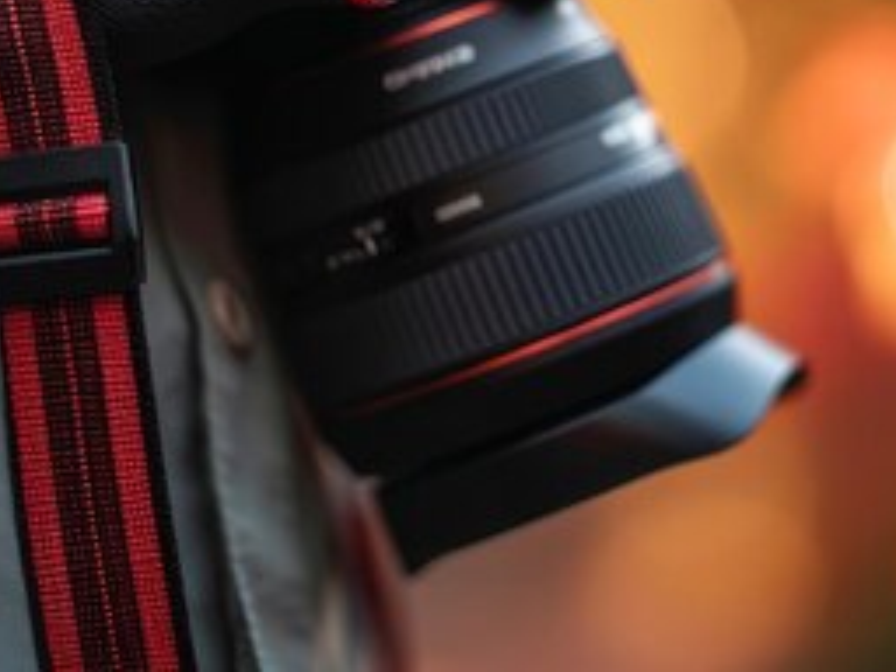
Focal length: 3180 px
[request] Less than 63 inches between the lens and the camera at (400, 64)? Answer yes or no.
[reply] Yes.
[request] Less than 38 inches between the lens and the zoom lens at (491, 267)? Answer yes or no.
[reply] Yes.
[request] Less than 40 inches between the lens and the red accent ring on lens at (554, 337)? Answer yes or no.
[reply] Yes.
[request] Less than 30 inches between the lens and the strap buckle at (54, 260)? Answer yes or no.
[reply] Yes.
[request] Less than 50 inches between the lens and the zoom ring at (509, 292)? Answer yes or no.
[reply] Yes.
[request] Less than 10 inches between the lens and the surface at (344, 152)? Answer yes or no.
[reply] No.
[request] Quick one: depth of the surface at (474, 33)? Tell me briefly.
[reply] That's 25.5 inches.
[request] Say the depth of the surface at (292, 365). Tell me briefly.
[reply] Close to 25.7 inches.
